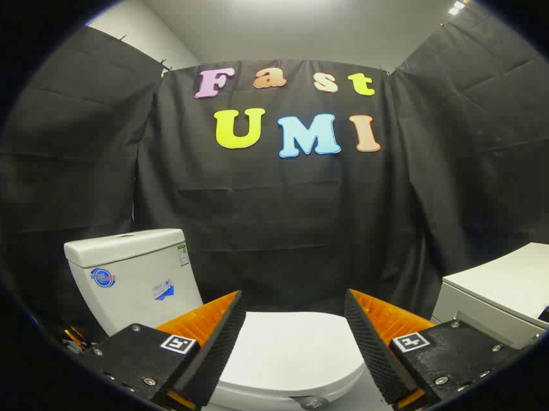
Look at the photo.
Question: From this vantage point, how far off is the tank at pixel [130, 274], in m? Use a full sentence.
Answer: Along the camera's viewing axis, the tank at pixel [130, 274] is 0.364m out.

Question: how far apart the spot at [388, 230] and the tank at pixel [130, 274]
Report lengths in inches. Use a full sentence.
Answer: Measured in 3D, the distance from the spot at [388, 230] to the tank at pixel [130, 274] is 52.8in.

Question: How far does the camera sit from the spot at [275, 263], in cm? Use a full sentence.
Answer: From where the picture was taken, the spot at [275, 263] is about 118.3cm away.

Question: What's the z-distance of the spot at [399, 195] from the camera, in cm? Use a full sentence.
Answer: The camera is separated from the spot at [399, 195] by 115.3cm.

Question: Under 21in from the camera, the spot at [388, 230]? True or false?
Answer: False

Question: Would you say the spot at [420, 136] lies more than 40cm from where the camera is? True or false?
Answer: True

